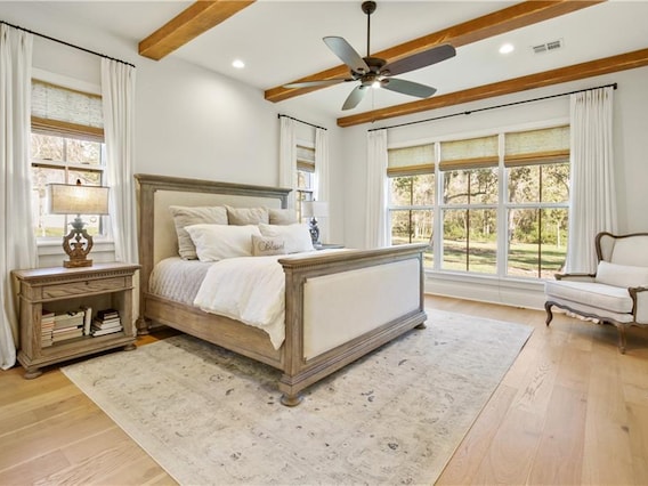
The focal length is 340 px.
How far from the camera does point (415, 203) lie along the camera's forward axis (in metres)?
5.77

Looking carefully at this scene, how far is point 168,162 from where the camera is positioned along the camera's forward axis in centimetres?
379

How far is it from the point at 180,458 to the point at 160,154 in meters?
3.08

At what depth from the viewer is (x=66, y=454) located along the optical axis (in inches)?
66.1

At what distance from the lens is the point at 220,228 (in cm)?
334

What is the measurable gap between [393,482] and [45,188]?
3.51m

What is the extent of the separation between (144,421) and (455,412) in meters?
1.83

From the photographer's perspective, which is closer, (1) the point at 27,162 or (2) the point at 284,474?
(2) the point at 284,474

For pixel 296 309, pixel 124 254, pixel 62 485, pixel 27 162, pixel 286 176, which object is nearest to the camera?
pixel 62 485

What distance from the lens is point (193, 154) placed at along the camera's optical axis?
4033 millimetres

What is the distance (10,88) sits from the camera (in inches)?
106

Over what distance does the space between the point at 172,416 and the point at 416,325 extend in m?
2.48

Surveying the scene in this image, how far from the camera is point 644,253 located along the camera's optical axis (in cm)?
366

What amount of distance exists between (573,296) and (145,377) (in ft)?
13.3

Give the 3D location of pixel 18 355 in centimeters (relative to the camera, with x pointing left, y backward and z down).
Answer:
(240, -270, 88)

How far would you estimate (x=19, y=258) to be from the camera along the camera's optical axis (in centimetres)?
279

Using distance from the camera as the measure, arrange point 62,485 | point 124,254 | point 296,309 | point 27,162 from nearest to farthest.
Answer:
point 62,485 < point 296,309 < point 27,162 < point 124,254

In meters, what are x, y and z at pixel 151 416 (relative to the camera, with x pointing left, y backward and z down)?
(1.01, -2.00, 1.01)

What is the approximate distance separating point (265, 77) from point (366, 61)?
82.7 inches

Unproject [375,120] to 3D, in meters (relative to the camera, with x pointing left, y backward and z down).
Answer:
(-0.89, -5.87, -2.10)

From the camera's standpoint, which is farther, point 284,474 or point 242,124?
point 242,124

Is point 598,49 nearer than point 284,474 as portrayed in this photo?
No

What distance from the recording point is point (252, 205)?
456 cm
